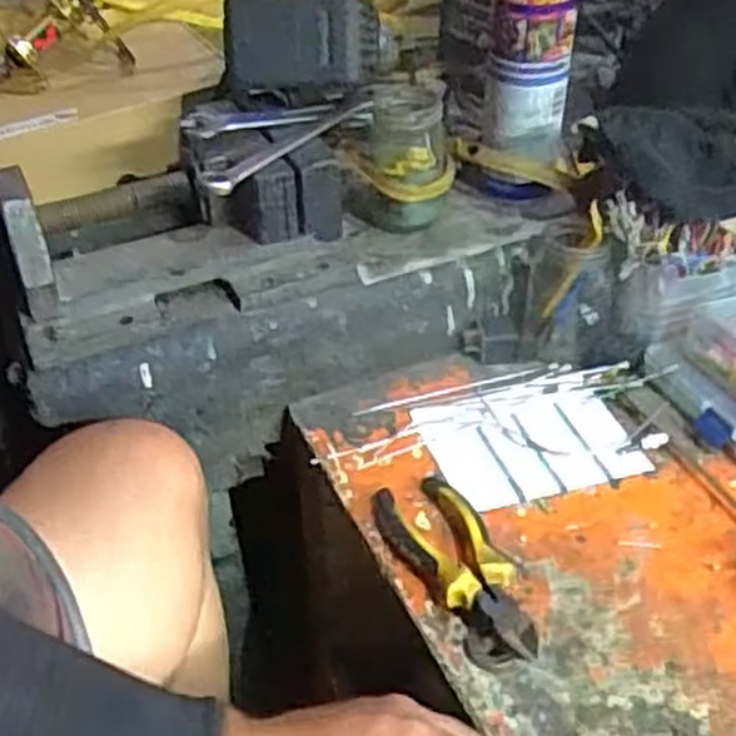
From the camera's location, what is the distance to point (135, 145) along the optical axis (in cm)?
82.0

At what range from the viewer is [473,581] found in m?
0.579

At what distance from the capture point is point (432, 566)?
60.1cm

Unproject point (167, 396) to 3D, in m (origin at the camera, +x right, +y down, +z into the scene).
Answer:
(-0.149, 0.021, 0.684)

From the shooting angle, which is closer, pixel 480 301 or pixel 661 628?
pixel 661 628

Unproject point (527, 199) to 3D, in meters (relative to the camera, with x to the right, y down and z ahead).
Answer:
(0.136, -0.145, 0.818)

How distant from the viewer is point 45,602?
0.541 metres

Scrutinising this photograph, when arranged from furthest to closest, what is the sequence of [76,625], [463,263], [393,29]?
[393,29] → [463,263] → [76,625]

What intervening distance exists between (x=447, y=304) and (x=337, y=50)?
0.718 feet

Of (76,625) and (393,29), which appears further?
(393,29)

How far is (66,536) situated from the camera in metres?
0.566

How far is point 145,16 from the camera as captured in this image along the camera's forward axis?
95.0 cm

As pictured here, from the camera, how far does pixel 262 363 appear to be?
28.22 inches

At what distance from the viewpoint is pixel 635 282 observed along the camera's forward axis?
0.731m

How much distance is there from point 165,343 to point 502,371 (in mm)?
270

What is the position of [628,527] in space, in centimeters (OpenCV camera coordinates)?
(17.0, 10.4, 64.6)

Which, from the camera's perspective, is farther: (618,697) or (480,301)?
(480,301)

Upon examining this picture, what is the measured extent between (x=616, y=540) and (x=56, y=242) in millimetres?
470

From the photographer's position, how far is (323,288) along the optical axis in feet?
2.378

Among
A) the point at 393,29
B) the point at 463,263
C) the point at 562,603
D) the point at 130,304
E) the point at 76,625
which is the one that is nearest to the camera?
the point at 76,625

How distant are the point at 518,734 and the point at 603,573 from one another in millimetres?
128

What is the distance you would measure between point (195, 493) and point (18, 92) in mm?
464

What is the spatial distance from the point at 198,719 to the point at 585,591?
259 mm
